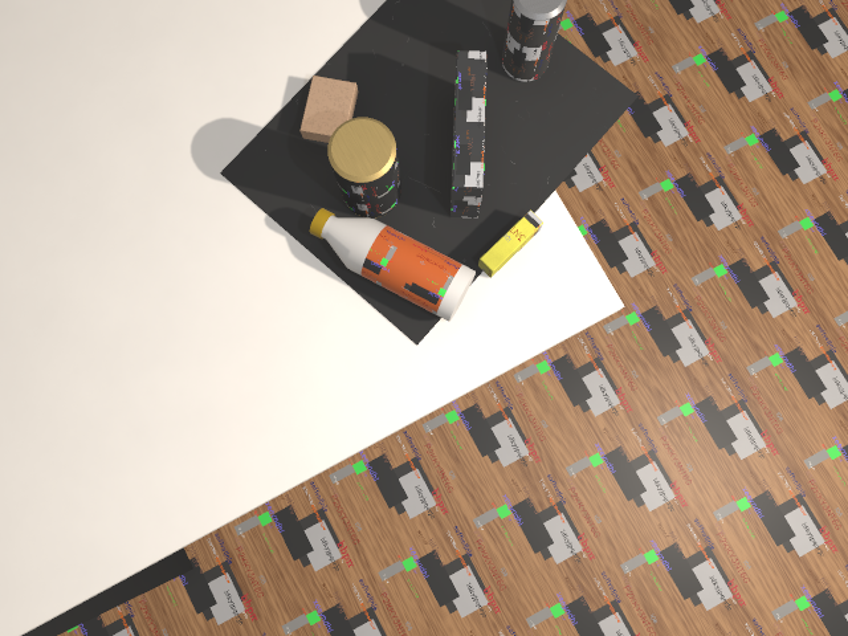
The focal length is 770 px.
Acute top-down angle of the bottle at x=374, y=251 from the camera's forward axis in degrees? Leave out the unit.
57

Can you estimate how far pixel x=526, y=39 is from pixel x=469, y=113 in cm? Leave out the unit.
10.1

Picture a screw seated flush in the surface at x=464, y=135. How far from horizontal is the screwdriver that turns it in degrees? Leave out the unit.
90

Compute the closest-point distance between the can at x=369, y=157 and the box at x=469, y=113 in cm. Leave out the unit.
5.5

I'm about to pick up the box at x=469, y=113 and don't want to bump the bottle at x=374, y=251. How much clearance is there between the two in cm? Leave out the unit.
4.9

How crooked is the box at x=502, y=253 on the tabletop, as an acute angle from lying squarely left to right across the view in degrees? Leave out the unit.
44

